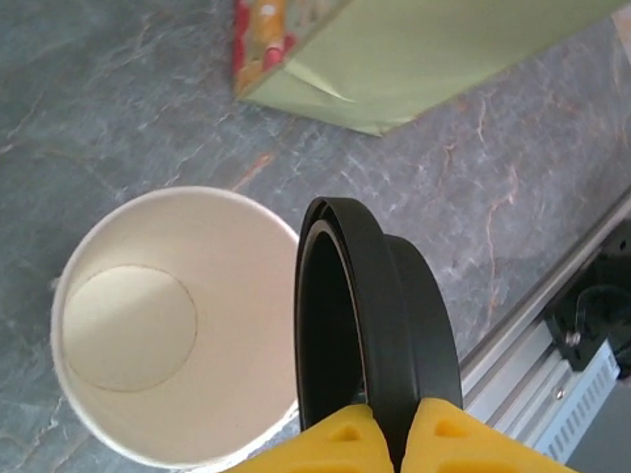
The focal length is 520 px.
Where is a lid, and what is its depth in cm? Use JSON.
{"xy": [370, 321], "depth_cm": 9.1}
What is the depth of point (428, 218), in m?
0.386
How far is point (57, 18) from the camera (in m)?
0.250
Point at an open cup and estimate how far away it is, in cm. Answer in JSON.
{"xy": [173, 321], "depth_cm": 25.8}
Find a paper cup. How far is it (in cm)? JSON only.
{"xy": [134, 307], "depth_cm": 24.8}
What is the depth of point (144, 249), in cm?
23.3
